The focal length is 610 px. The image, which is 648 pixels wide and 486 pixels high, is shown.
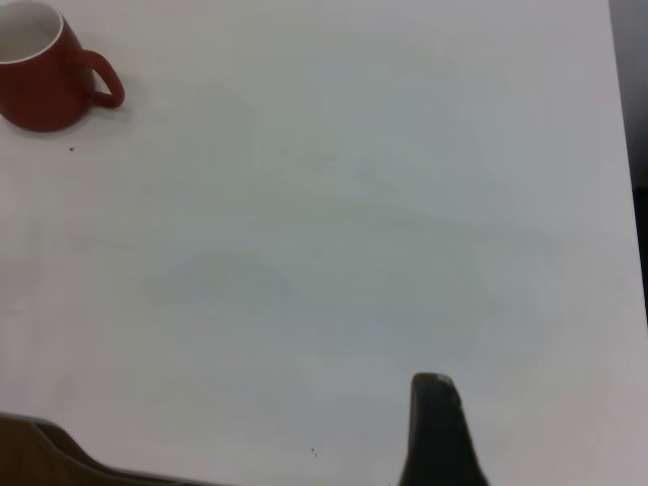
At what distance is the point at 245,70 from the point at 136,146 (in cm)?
13.5

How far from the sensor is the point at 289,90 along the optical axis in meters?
0.61

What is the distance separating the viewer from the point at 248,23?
2.129ft

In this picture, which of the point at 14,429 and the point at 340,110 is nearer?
the point at 14,429

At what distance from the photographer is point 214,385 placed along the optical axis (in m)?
0.47

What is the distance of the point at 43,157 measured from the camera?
56.7 centimetres

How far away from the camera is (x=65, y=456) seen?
448 mm

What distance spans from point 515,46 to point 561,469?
417 mm

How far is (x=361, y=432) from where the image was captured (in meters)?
0.46

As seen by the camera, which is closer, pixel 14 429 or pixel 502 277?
pixel 14 429

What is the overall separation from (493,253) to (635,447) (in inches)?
7.09

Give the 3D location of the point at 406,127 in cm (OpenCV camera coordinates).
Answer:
(8.4, -11.6, 59.1)

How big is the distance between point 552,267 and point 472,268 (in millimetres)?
68

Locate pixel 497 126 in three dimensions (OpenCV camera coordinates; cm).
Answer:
(17.1, -11.7, 59.3)

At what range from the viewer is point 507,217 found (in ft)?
1.79

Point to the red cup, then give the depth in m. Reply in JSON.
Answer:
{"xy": [39, 87], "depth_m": 0.529}

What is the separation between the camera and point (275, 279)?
515 mm
